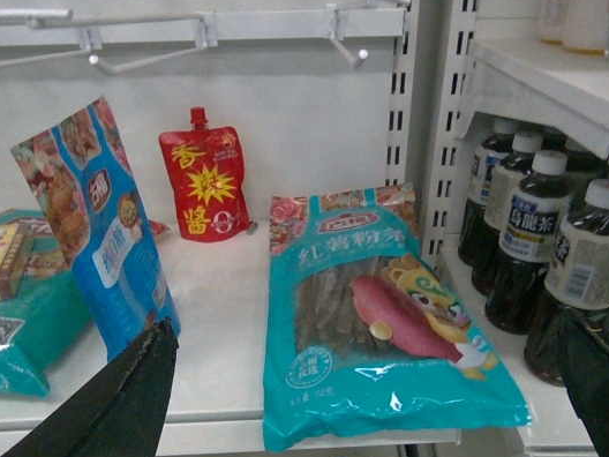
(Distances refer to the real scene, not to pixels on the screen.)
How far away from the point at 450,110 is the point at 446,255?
213mm

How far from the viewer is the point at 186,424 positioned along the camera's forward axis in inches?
14.87

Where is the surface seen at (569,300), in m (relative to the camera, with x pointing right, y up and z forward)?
(0.242, -0.066, 0.413)

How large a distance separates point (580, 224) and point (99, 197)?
0.405m

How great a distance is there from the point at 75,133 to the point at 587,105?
36.7 cm

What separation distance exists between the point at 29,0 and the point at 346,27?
360 millimetres

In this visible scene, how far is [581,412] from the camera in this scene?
0.295 feet

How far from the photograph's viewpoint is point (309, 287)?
48.1cm

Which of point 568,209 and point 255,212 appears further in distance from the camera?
point 255,212

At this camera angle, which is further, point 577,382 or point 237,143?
point 237,143

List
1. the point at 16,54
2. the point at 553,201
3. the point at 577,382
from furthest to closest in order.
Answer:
1. the point at 16,54
2. the point at 553,201
3. the point at 577,382

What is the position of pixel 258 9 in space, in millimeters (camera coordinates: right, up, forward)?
(-53, 255, 544)

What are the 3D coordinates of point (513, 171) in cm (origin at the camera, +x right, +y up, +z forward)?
(23.5, 6.4, 51.3)

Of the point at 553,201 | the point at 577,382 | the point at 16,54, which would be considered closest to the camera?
the point at 577,382

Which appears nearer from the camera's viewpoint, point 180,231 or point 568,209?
point 568,209

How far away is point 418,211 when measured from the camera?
2.370 feet

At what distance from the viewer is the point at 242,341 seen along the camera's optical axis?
45.6 centimetres

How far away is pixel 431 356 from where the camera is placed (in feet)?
1.226

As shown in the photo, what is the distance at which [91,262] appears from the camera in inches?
13.56

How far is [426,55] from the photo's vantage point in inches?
23.85

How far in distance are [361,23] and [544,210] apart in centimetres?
29.0

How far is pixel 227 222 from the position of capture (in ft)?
2.052

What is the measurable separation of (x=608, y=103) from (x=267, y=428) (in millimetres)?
324
